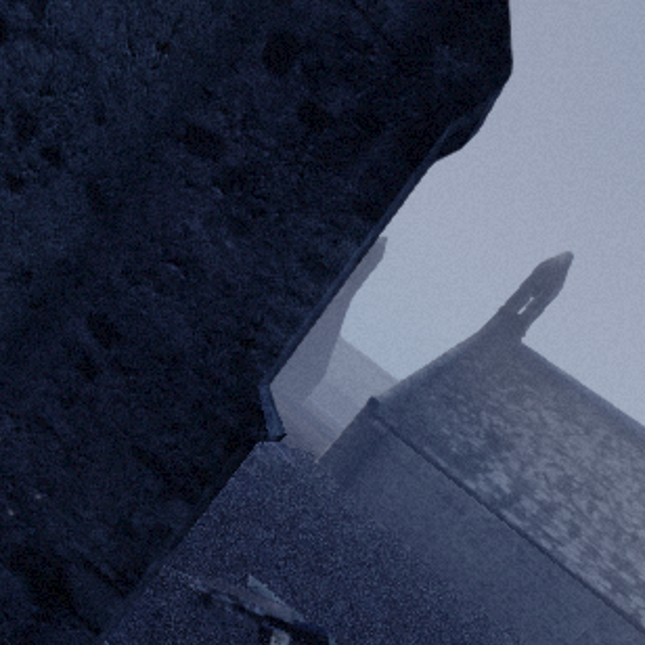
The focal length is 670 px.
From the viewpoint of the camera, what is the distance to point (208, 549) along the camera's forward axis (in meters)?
7.31

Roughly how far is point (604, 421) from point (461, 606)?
50.1 ft

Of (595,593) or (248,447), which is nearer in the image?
(248,447)

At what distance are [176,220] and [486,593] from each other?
2256 centimetres

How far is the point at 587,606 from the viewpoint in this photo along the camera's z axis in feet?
72.0

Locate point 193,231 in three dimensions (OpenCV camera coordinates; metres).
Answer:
(-0.62, -0.41, 3.23)

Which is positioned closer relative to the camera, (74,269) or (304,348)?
(74,269)

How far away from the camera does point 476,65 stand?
328 cm

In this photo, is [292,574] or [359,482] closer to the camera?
[292,574]

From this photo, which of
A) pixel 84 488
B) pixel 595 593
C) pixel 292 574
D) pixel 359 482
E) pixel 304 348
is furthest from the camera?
pixel 304 348

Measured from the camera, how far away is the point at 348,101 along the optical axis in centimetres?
328

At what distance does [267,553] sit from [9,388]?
6.76 meters

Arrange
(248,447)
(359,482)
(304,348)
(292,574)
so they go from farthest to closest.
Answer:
(304,348) > (359,482) > (292,574) > (248,447)

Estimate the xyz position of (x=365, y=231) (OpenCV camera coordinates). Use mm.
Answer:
(168, -384, 3246)

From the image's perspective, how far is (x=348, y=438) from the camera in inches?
973

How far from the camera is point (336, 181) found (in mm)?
3257

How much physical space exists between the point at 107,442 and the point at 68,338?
0.56 meters

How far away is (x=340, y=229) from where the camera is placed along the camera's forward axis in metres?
3.24

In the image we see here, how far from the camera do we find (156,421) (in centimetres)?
317

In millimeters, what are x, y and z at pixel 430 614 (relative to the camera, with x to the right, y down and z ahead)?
(2068, 5660, 12653)

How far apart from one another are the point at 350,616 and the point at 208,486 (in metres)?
6.67

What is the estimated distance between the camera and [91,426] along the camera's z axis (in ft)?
10.4

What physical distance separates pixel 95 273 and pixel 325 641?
15.3 feet
